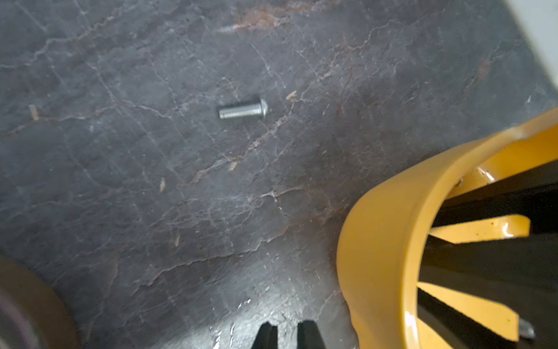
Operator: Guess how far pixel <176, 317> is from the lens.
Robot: It's about 4.7 in away.
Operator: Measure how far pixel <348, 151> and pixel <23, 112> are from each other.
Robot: It's about 5.9 in.
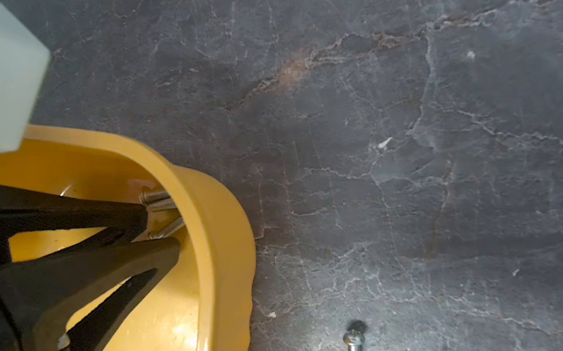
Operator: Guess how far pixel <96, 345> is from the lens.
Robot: It's about 5.9 in away.
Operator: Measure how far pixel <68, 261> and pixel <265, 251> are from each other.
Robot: It's about 3.4 in.
